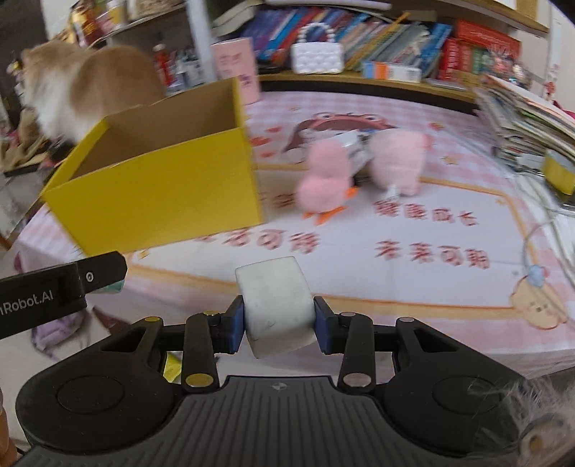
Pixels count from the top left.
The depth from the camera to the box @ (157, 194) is 24.5 cm.
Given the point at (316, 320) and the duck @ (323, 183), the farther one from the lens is the duck @ (323, 183).
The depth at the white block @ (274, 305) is 12.7 cm.
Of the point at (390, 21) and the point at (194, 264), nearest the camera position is the point at (194, 264).
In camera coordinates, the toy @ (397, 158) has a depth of 26.5 cm.
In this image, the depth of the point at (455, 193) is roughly 30.5 cm.
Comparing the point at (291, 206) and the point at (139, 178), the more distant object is the point at (291, 206).
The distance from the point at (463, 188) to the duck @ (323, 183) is 22.6 cm.
